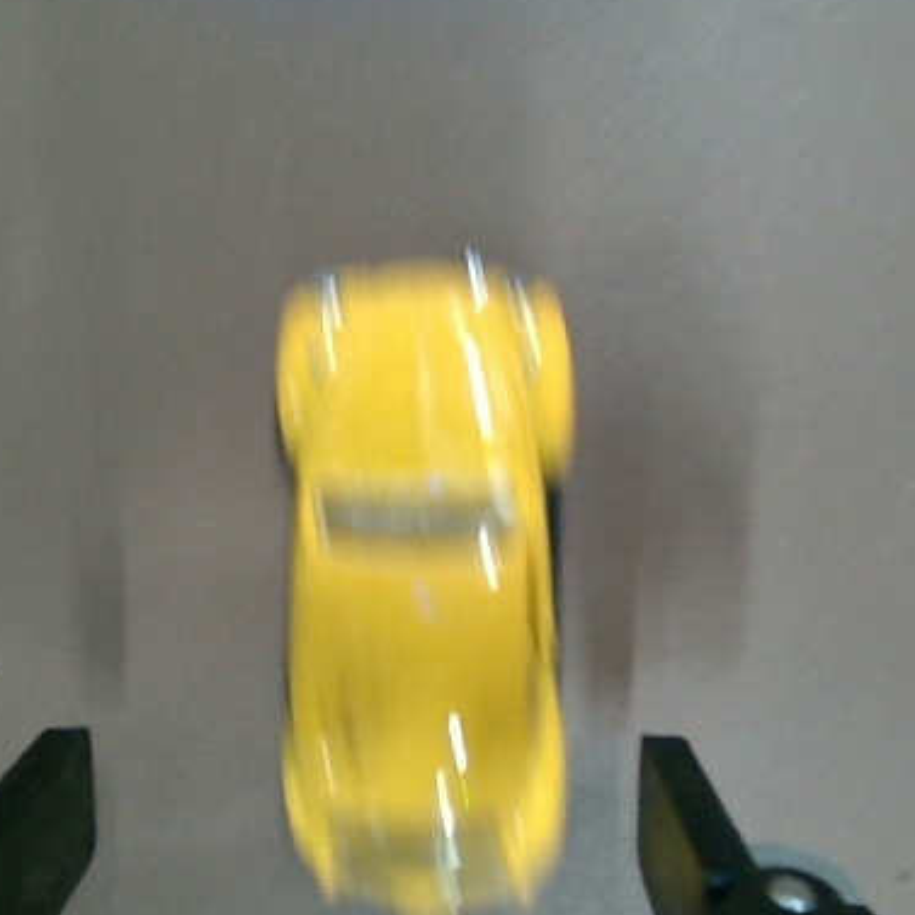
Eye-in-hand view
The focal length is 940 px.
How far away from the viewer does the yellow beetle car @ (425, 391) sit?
approximately 13.7 cm

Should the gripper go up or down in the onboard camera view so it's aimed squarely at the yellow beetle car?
up

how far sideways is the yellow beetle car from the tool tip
right by 0.9 cm

